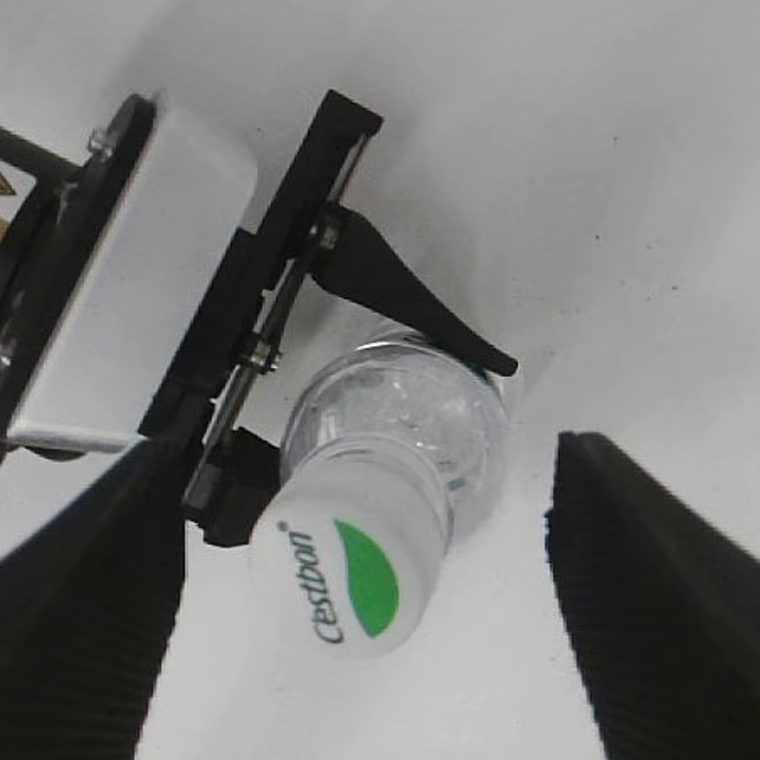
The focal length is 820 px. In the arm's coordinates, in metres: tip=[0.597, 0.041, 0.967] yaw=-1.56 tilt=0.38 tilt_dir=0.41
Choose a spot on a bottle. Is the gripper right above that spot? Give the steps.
Bottle: pixel (411, 416)
Where the gripper would land: (393, 456)
Error right in the picture ≈ -0.001 m
Error up in the picture ≈ -0.002 m
Picture right, in the arm's axes = (cos(yaw), sin(yaw)) = (cos(-1.56), sin(-1.56)) = (0.011, -1.000)
Picture up, in the arm's axes = (-sin(yaw), cos(yaw)) = (1.000, 0.011)
Move = error right · picture right + error up · picture up = -0.001 · (0.011, -1.000) + (-0.002) · (1.000, 0.011) = (-0.002, 0.001) m
New position = tip + move = (0.597, 0.041) + (-0.002, 0.001) = (0.595, 0.042) m
Length of the move = √((-0.002)² + 0.001²) = 0.002 m
Lined up (within 0.02 m)? 0.002 < 0.02, so yes
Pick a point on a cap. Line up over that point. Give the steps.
Cap: pixel (347, 580)
Where the gripper would land: (393, 456)
Error right in the picture ≈ -0.006 m
Error up in the picture ≈ -0.018 m
Picture right, in the arm's axes = (cos(yaw), sin(yaw)) = (cos(-1.56), sin(-1.56)) = (0.011, -1.000)
Picture up, in the arm's axes = (-sin(yaw), cos(yaw)) = (1.000, 0.011)
Move = error right · picture right + error up · picture up = -0.006 · (0.011, -1.000) + (-0.018) · (1.000, 0.011) = (-0.018, 0.006) m
New position = tip + move = (0.597, 0.041) + (-0.018, 0.006) = (0.579, 0.047) m
Length of the move = √((-0.018)² + 0.006²) = 0.019 m
Lined up to begin with (within 0.02 m)? 0.019 < 0.02, so yes
